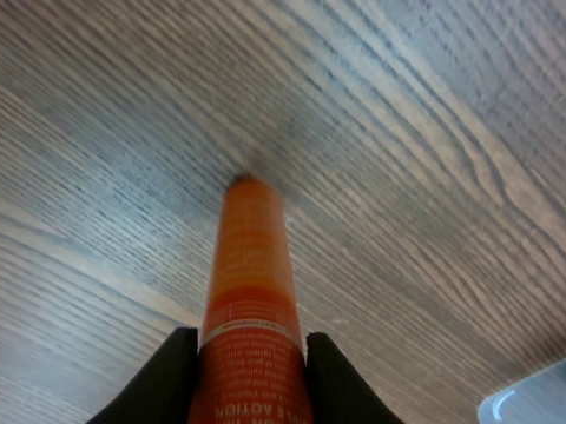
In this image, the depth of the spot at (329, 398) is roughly 66 mm.
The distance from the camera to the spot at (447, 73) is 150 mm.
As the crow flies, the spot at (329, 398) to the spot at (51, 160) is 149 mm.
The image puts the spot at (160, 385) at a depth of 64 mm.
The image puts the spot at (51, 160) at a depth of 155 mm.
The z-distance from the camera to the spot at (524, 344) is 228 mm.
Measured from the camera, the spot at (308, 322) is 210 mm away.
